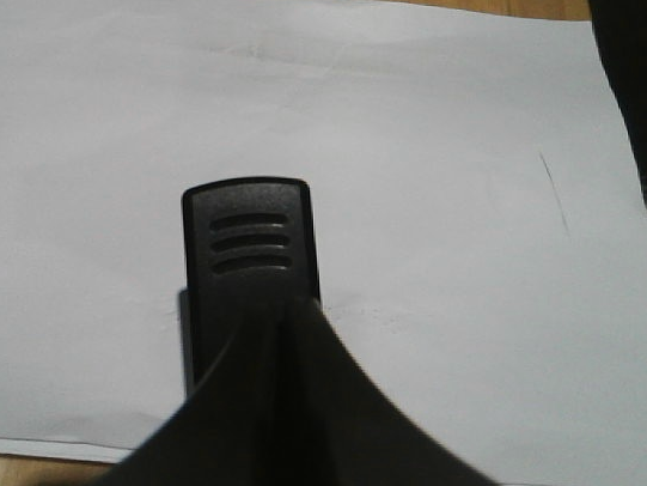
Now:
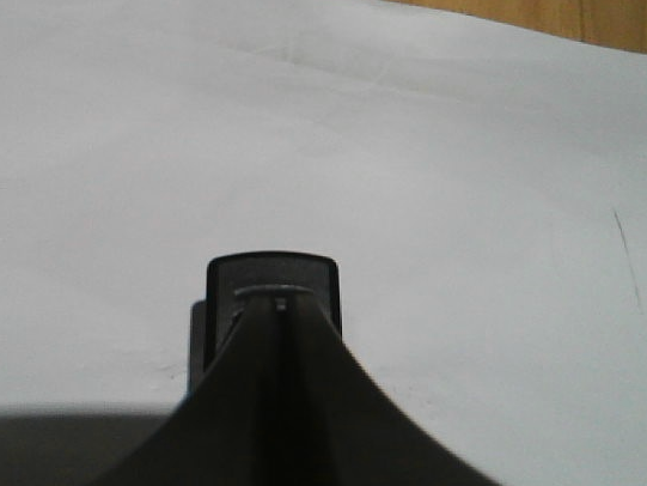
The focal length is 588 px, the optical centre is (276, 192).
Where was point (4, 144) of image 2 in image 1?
[19, 146]
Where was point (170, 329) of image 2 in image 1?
[171, 282]
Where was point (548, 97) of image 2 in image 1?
[480, 65]
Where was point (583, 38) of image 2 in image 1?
[509, 12]
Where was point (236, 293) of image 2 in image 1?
[214, 227]
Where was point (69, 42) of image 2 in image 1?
[67, 58]
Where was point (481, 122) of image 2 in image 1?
[423, 91]
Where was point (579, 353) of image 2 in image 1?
[517, 271]
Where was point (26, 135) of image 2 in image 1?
[37, 138]
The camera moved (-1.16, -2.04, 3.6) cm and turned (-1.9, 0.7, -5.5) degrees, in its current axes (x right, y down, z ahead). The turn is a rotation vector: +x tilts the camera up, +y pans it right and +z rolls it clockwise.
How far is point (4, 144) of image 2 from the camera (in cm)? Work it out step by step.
Same point in image 1: (19, 146)
Lens distortion: small
Corrected for the turn = (19, 146) rotated by (1.9, -0.7, 5.5) degrees = (16, 101)
Parallax in y = 101 - 144 = -43 px
Pixels from centre = 101 - 192 = -91 px
Depth = (focal length * move down - pixels from centre * move ahead) / parallax = (588 * (-2.04) - (-91) * 3.6) / (-43) = (-1199.52 - (-327.6)) / (-43) = -871.92 / (-43) = 20.3 cm
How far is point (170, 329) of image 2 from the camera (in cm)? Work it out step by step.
Same point in image 1: (171, 282)
Lens distortion: small
Corrected for the turn = (171, 282) rotated by (1.9, -0.7, 5.5) degrees = (157, 252)
Parallax in y = 252 - 329 = -77 px
Pixels from centre = 252 - 192 = 60 px
Depth = (focal length * move down - pixels from centre * move ahead) / parallax = (588 * (-2.04) - 60 * 3.6) / (-77) = (-1199.52 - 216) / (-77) = -1415.52 / (-77) = 18.4 cm
